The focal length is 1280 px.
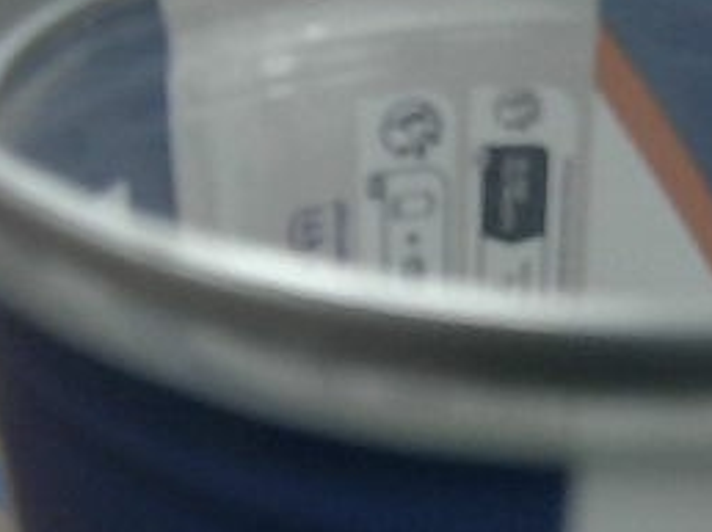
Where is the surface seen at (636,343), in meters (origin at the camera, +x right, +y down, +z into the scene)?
(0.023, 0.006, 0.103)

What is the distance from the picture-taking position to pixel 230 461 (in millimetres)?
104

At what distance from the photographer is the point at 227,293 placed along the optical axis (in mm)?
102

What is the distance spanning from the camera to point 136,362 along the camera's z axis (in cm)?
10.3

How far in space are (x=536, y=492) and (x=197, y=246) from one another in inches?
1.33

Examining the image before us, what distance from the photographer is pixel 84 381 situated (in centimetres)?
10.6

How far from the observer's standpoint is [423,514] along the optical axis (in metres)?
0.104

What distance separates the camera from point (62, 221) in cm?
10.5

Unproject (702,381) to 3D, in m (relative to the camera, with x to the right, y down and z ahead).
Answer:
(0.028, 0.009, 0.102)

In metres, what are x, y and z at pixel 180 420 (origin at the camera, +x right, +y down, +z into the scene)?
(-0.014, 0.012, 0.103)

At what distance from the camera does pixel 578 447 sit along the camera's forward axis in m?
0.102

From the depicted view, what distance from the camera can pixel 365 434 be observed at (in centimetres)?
10.2

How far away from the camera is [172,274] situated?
10.1 cm
